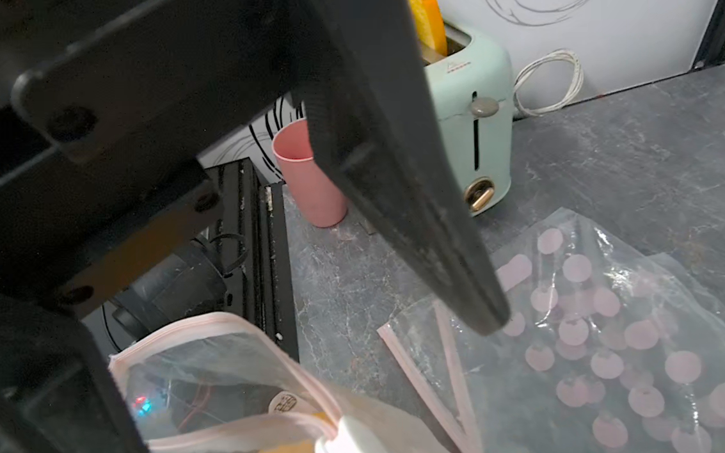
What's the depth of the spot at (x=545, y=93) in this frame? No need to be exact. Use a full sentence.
From the lens, the spot at (x=545, y=93) is about 63 cm away.
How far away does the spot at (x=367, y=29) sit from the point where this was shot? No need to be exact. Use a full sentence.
The distance between the lens and the spot at (x=367, y=29) is 8 cm.
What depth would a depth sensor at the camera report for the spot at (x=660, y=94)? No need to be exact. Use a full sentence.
By my estimate, the spot at (x=660, y=94) is 60 cm from the camera.
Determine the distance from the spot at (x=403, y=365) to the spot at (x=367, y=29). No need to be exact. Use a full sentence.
The segment joining the spot at (x=403, y=365) and the spot at (x=367, y=29) has a length of 34 cm.
